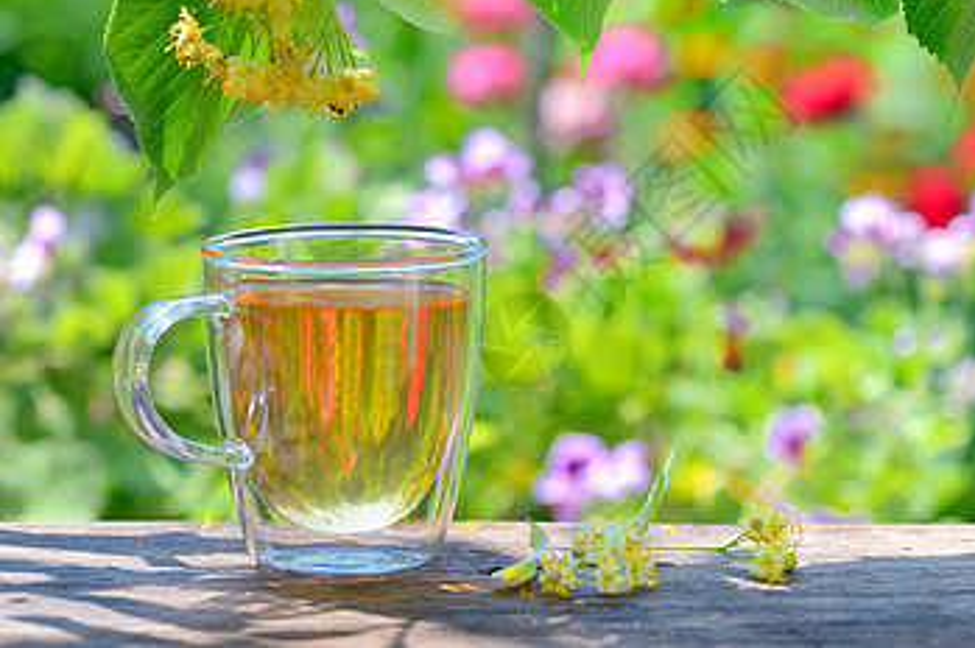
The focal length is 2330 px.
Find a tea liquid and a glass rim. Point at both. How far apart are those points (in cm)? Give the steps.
Tea liquid: pixel (347, 395), depth ≈ 69.0 cm
Glass rim: pixel (347, 266), depth ≈ 68.3 cm
Offset across the image ≈ 3.8 cm
Depth offset = 69.0 - 68.3 = 0.7 cm
Distance = √(offset across the image² + depth offset²) = √(3.8² + 0.7²) = 3.9 cm
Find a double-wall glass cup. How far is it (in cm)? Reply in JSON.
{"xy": [331, 386], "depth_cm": 68.9}
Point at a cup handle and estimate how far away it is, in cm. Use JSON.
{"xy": [141, 381], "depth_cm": 70.4}
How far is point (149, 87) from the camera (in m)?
0.652
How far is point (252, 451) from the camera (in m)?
0.702
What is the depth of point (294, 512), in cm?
70.5
